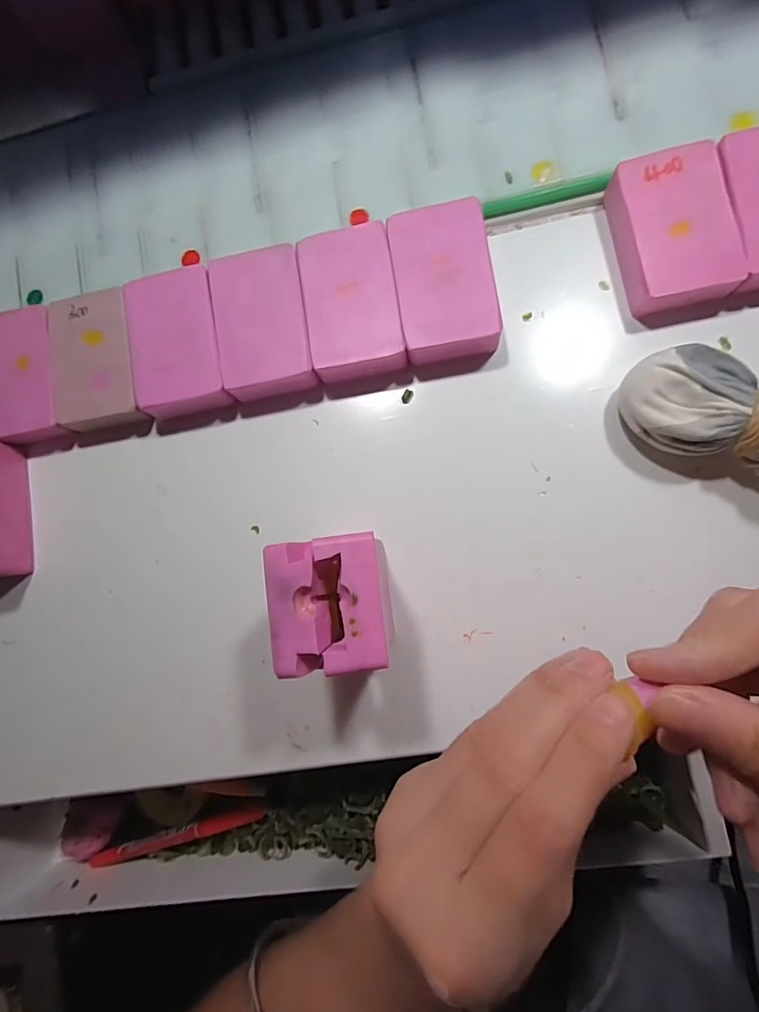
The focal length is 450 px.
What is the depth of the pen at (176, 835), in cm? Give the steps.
Edges: (88, 865), (265, 810)
True size across the line of sight ~ 12.5 cm
Size in the image = sqrt((265 - 88)**2 + (865 - 810)**2) = 185 px
Distance from the camera = focal length * true size / size in the image = 450 * 12.5 / 185 = 30.4 cm
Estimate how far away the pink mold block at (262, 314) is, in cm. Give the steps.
Edges: (247, 252), (273, 397)
True size across the line of sight ~ 7.6 cm
Size in the image = sqrt((273 - 247)**2 + (397 - 252)**2) = 147 px
Distance from the camera = focal length * true size / size in the image = 450 * 7.6 / 147 = 23.3 cm
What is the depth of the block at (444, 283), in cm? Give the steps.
Edges: (431, 206), (459, 361)
True size across the line of sight ~ 7.9 cm
Size in the image = sqrt((459 - 431)**2 + (361 - 206)**2) = 158 px
Distance from the camera = focal length * true size / size in the image = 450 * 7.9 / 158 = 22.5 cm
